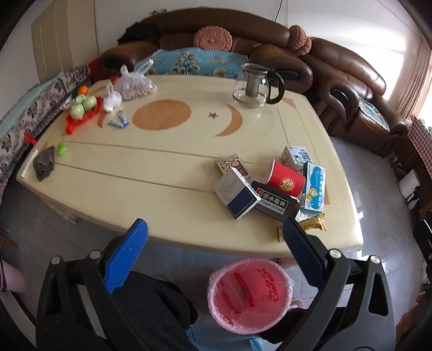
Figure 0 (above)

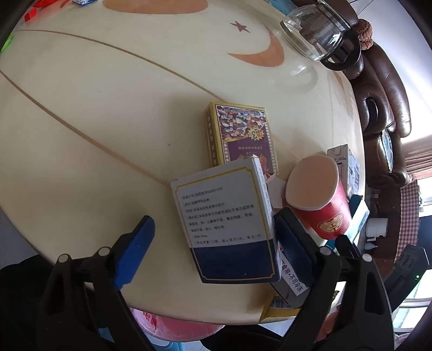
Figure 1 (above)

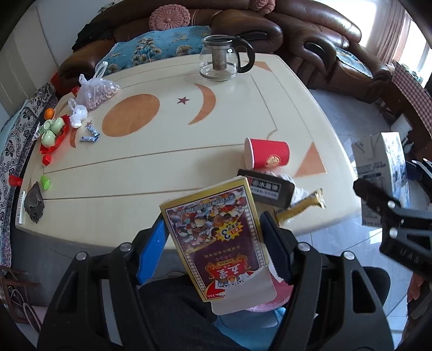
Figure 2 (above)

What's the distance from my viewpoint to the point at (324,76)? Roughly 42.4 inches.
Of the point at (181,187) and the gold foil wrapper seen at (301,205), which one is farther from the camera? The point at (181,187) is the farther one.
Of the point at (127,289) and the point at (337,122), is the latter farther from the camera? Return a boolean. True
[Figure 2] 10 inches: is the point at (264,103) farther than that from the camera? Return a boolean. True
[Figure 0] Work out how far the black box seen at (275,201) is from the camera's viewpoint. It's about 11.9 inches away.
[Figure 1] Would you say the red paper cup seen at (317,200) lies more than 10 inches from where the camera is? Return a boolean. False
